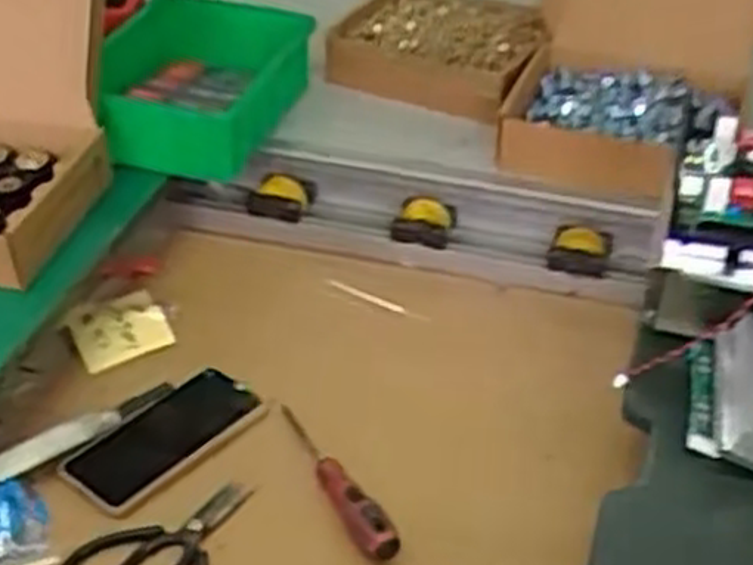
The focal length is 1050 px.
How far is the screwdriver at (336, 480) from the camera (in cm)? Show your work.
Edges: (283, 404), (388, 561)
Physical span across the line of sight ≈ 14.2 cm
Apparent span = √((388 - 283)² + (561 - 404)²) = 189 px
Depth = focal length × physical span / apparent span = 1050 × 14.2 / 189 = 78.9 cm
